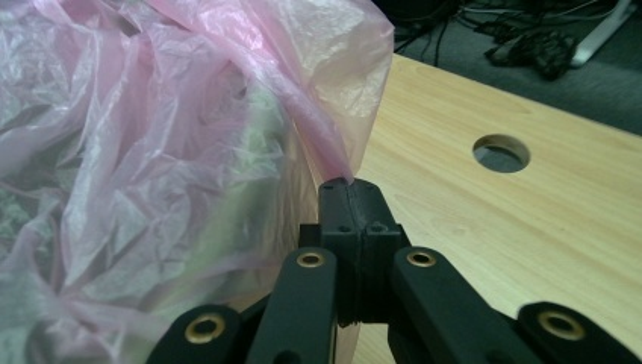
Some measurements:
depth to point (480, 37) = 59.7 inches
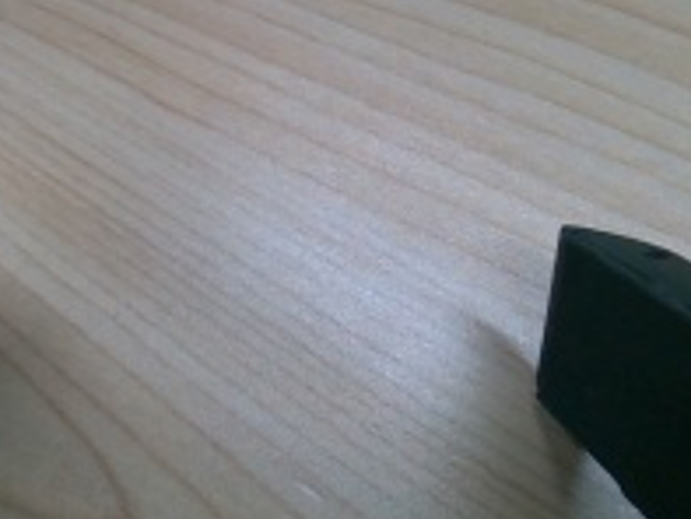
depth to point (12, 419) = 3.7 inches
